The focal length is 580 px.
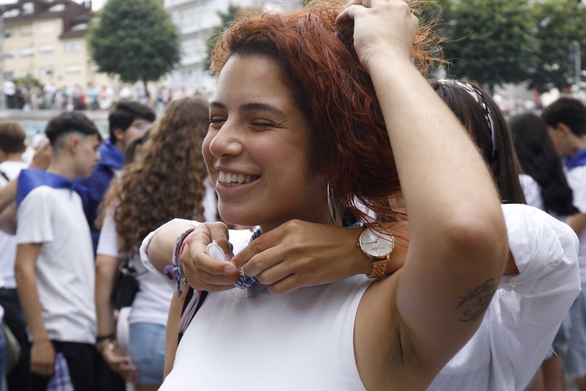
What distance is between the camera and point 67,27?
68125 millimetres

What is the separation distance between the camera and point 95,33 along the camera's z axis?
46.5 metres

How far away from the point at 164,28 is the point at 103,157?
4533 cm

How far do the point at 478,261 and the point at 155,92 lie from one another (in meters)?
60.8

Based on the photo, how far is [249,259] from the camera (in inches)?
51.8

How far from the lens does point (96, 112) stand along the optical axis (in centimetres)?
3200

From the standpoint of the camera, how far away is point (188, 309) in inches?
61.7

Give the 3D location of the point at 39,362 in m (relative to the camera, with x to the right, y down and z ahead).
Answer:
(-1.53, 1.01, 3.47)

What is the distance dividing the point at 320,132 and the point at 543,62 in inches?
1911

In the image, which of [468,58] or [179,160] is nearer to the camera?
[179,160]

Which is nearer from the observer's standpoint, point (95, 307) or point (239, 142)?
point (239, 142)

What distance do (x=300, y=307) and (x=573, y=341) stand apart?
3600mm

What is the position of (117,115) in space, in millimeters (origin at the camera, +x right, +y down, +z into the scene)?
(-1527, -690, 4992)

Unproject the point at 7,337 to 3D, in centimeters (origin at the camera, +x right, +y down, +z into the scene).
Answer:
(-179, 89, 360)

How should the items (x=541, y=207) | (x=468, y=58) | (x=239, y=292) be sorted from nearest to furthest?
(x=239, y=292) < (x=541, y=207) < (x=468, y=58)

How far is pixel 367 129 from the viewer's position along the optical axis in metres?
1.32

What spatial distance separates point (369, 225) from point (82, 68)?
72869 mm

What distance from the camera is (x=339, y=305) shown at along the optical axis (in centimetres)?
134

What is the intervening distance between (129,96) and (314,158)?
32011mm

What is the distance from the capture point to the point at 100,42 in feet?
150

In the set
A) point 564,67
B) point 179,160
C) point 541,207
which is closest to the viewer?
point 179,160

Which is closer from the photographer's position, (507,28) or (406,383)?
(406,383)

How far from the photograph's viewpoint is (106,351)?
3275 millimetres
